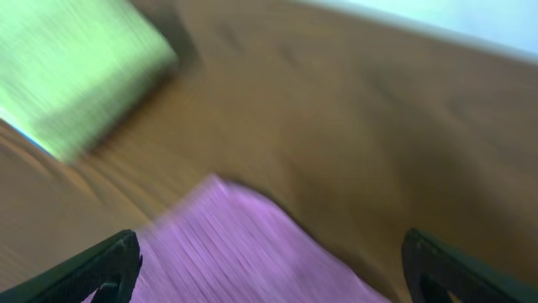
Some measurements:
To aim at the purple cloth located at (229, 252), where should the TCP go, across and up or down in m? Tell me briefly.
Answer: About 0.034 metres to the left and 0.110 metres down.
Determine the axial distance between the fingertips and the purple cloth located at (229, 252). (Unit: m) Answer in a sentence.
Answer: That'd be 0.110 metres.
